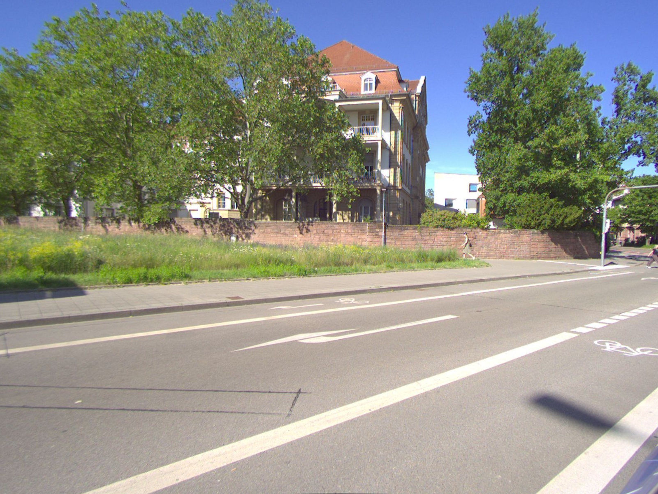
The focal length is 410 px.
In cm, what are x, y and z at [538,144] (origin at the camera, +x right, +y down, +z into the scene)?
(1657, -778, 3161)

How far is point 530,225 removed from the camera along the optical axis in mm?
32300

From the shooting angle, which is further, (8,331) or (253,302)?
(253,302)

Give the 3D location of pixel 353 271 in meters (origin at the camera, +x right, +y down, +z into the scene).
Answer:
(0.96, 0.91, 15.72)

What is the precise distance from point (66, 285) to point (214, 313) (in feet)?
14.4

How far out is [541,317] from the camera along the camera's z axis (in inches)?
322

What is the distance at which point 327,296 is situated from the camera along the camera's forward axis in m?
11.0

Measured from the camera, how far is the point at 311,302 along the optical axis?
9.94 metres

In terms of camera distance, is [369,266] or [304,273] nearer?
[304,273]

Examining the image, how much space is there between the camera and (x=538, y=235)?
31.4 metres

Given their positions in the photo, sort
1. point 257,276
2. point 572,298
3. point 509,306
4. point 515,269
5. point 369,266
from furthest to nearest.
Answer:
point 515,269 → point 369,266 → point 257,276 → point 572,298 → point 509,306

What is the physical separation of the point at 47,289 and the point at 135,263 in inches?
115

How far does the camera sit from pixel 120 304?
8.59m

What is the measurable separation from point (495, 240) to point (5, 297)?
28949 millimetres

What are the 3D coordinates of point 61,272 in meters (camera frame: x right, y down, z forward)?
(-7.29, 0.67, 11.40)

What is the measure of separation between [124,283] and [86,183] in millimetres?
30538

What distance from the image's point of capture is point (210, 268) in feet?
45.6

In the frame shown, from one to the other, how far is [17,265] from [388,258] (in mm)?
13969

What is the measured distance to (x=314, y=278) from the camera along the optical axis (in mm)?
13596

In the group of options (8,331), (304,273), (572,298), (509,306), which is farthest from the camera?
(304,273)

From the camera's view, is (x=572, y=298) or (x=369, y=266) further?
(x=369, y=266)

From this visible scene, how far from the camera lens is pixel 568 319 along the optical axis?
26.1 ft

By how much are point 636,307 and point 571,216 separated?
24163 millimetres
